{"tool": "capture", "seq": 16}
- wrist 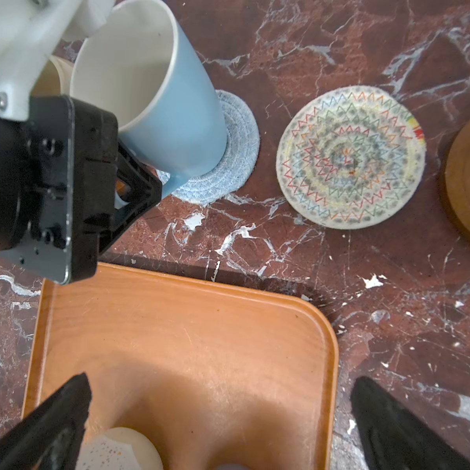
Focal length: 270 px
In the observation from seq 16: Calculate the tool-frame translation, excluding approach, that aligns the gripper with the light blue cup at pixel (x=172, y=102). 0.9 in left, 3.3 in up
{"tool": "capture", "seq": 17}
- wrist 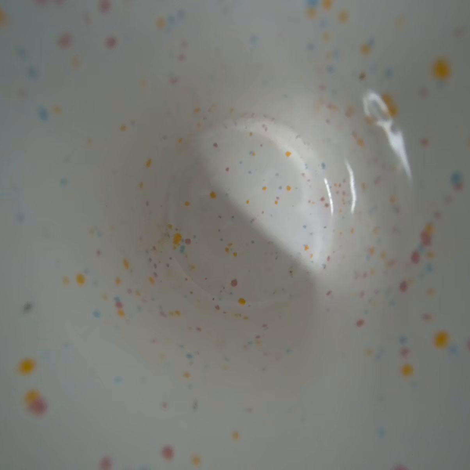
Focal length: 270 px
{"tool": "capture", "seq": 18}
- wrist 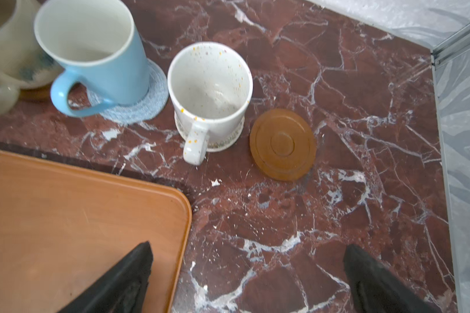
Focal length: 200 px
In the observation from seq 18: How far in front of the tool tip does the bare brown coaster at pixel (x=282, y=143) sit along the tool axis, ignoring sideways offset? 8.3 in
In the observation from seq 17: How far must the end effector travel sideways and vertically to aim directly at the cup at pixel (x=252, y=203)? 0.1 in right, 1.9 in up
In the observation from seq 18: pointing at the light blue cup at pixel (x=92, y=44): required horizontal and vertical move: 7.2 in left, 3.1 in up
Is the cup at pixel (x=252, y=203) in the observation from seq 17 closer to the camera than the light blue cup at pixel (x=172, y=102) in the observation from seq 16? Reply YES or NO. YES
